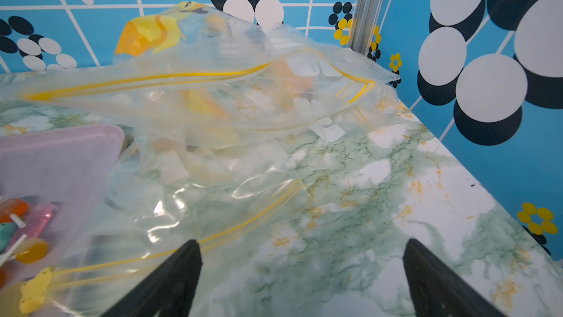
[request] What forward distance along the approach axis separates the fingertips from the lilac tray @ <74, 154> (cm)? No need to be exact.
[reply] Approx. 12 cm
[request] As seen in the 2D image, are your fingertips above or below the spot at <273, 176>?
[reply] Below
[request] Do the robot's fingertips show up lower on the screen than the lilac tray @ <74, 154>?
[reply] Yes
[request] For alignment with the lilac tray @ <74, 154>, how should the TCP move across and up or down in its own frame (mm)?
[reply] 228 mm to the left; 27 mm down
